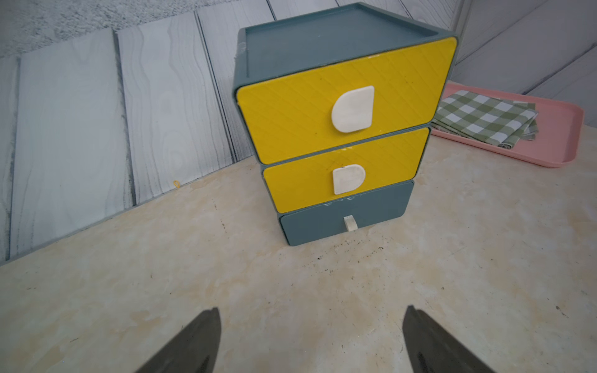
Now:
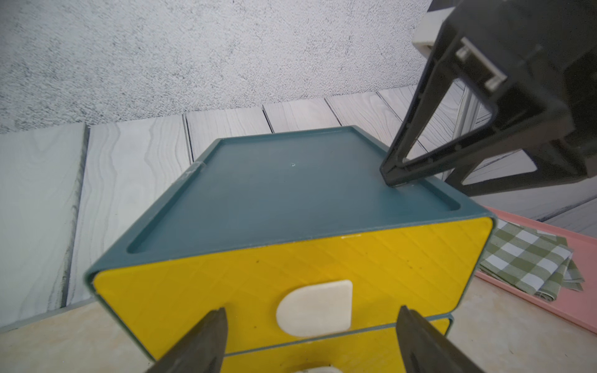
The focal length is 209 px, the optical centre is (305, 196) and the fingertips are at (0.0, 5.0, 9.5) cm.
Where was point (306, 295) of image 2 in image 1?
[348, 96]
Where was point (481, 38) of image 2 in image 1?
out of view
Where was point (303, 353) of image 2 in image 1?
[341, 158]
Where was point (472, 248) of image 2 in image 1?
[444, 63]
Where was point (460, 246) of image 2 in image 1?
[436, 63]
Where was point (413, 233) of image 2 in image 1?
[409, 53]
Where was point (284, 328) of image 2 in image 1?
[335, 125]
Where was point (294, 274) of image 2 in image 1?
[340, 89]
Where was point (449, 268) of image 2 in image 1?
[429, 82]
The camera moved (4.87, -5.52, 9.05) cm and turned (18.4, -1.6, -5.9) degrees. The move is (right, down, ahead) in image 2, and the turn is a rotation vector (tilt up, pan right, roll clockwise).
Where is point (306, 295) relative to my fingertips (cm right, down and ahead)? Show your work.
In image 1: (348, 96)
Lens distortion: small, but non-square pixels can throw off triangulation
Depth ≈ 10.1 cm
Right of the camera ≈ 0.0 cm
Down from the camera ≈ 4.4 cm
From the fingertips = (right, down, depth) - fingertips = (0.0, 4.4, 10.1) - (0.0, 5.0, 9.5) = (0.0, -0.6, 0.6) cm
Is that point where the fingertips would close? maybe
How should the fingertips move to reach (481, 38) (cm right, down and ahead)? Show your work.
In image 1: out of view, so can't triangulate
Depth ≈ 8.0 cm
Right of the camera ≈ 6.7 cm
Down from the camera ≈ -5.7 cm
From the fingertips = (right, down, depth) - fingertips = (6.7, -5.7, 8.0) - (0.0, 5.0, 9.5) = (6.7, -10.7, -1.5) cm
Is that point where the fingertips would close? no
